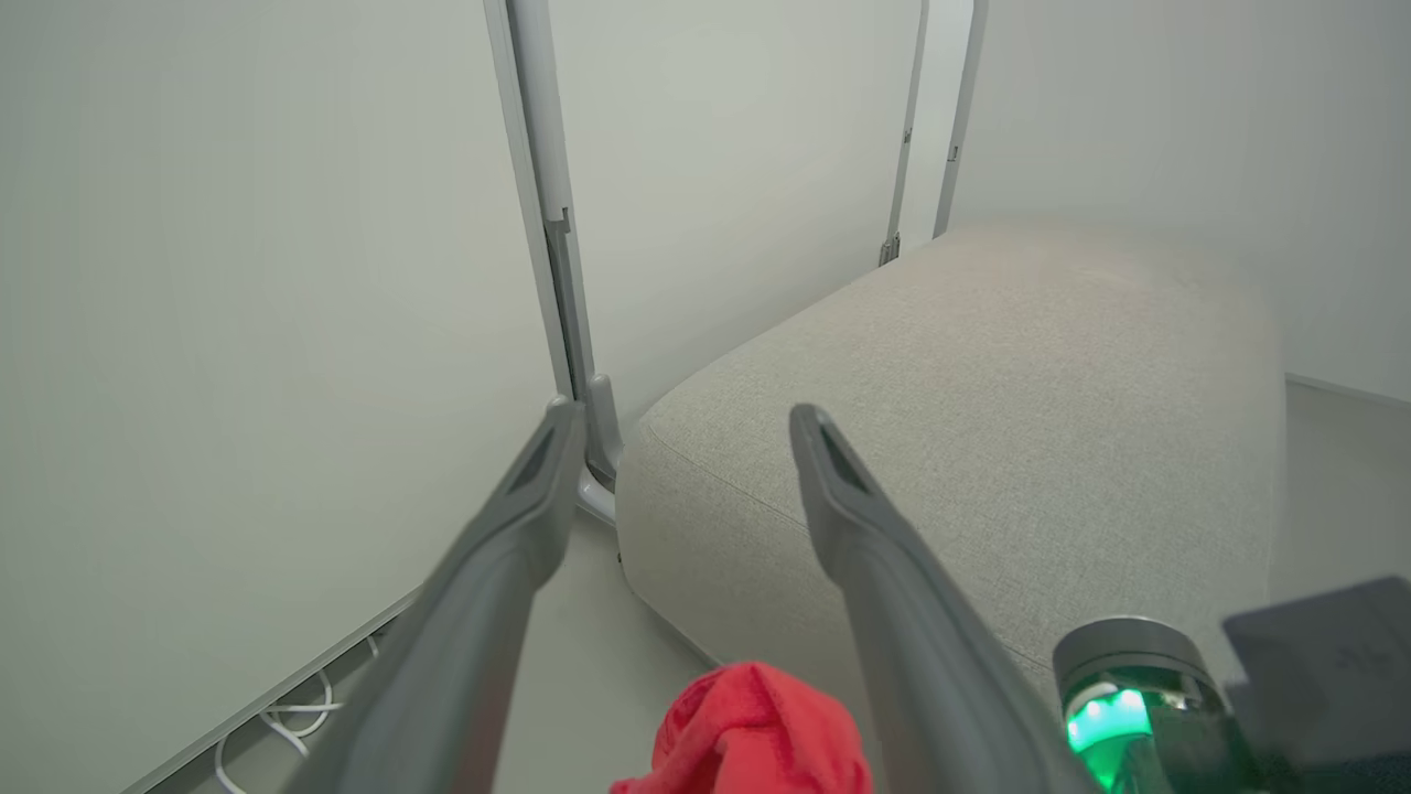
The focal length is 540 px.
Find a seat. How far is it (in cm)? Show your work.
Position in the image: (992, 386)
Edge pixels: (617, 519), (1286, 427)
Span in the image = √((1286 − 617)² + (519 − 427)²) = 675 px
Actual span ≈ 69.6 cm
Depth = focal length × actual span ÷ span in the image = 540 × 69.6 ÷ 675 = 55.7 cm
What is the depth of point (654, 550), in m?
0.56
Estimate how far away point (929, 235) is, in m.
1.51
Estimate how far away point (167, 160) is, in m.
0.40
